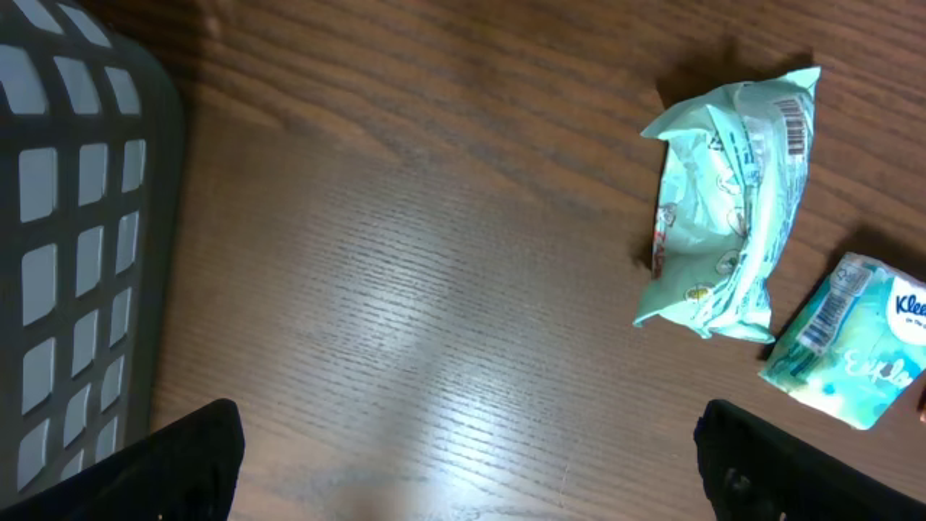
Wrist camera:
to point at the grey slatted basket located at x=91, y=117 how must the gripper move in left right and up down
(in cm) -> 12.8 cm to the left, 4.6 cm up
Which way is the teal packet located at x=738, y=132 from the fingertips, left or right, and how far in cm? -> 10.7 cm to the right
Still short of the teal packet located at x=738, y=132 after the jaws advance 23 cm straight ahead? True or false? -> False
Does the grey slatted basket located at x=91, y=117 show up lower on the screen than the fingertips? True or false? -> False
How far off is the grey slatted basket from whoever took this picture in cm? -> Approximately 15.9 cm
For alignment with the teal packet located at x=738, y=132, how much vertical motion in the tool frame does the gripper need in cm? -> 3.7 cm up
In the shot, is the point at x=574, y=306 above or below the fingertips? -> Above
